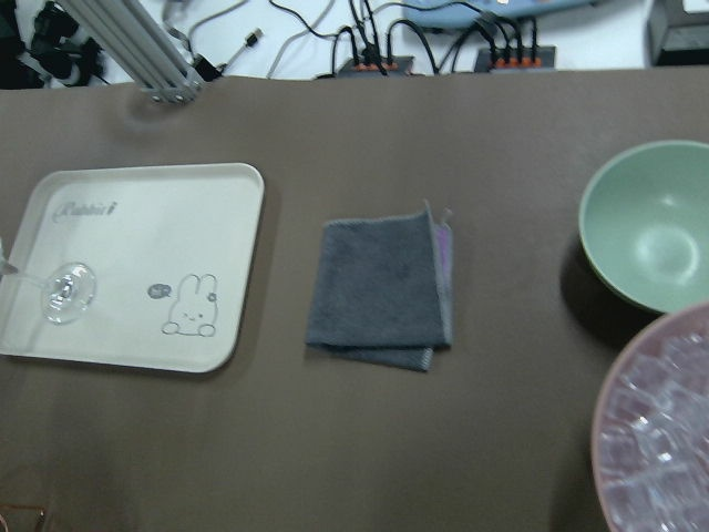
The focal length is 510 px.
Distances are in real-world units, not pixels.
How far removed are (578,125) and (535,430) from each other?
0.266 meters

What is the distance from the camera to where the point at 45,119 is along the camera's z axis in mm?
633

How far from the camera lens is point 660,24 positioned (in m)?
0.560

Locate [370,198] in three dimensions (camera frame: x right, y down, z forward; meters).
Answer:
(0.014, -0.062, 0.483)

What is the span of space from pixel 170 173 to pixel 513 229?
363 millimetres

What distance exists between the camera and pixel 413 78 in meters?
0.517

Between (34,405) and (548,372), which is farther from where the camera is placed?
(34,405)

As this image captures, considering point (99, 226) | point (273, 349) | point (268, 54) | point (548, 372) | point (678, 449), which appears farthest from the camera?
point (268, 54)

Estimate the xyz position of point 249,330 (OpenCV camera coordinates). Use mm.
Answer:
(-99, 62, 475)

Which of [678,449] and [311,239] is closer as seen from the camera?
[678,449]

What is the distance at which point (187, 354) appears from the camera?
1.587 feet

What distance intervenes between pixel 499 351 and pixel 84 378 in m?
0.398

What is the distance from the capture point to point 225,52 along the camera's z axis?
0.738m

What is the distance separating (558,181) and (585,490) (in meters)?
0.248

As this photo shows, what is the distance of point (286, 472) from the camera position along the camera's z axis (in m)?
0.428

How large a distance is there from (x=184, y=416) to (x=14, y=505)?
0.189 metres

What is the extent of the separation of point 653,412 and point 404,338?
185 mm

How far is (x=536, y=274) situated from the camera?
0.427 metres

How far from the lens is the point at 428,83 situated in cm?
50.9

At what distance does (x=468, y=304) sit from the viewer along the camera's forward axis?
433 millimetres

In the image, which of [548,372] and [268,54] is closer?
[548,372]

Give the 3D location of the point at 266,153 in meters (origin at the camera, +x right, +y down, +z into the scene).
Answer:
(-0.093, -0.115, 0.533)

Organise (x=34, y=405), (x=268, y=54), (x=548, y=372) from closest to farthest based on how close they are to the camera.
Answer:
(x=548, y=372)
(x=34, y=405)
(x=268, y=54)
